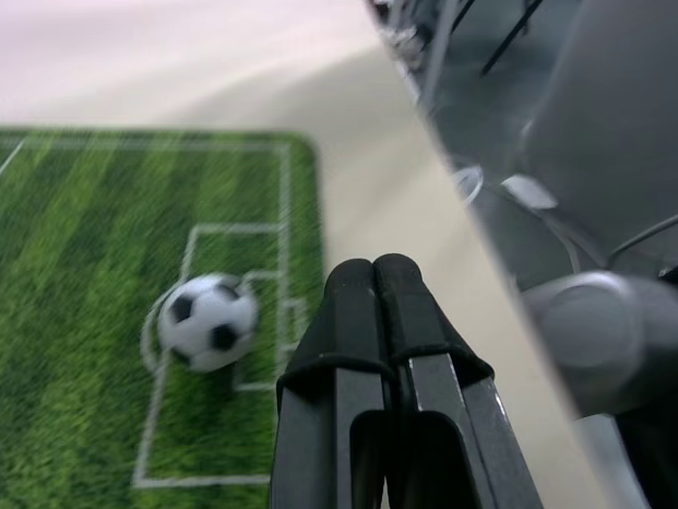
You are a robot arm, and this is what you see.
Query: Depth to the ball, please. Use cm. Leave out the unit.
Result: 10.2
